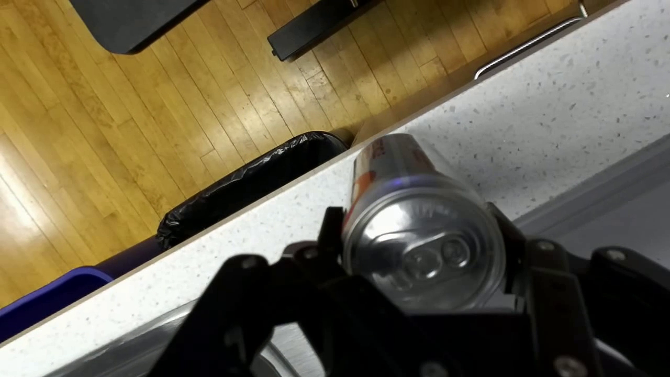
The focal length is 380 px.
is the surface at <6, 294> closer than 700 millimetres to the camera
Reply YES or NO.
NO
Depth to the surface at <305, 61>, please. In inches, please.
40.2 inches
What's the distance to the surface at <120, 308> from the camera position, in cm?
30.2 centimetres
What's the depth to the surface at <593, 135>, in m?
0.237 metres
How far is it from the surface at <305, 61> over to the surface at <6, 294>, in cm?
130.4 centimetres
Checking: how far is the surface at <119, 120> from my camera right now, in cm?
112.4 centimetres
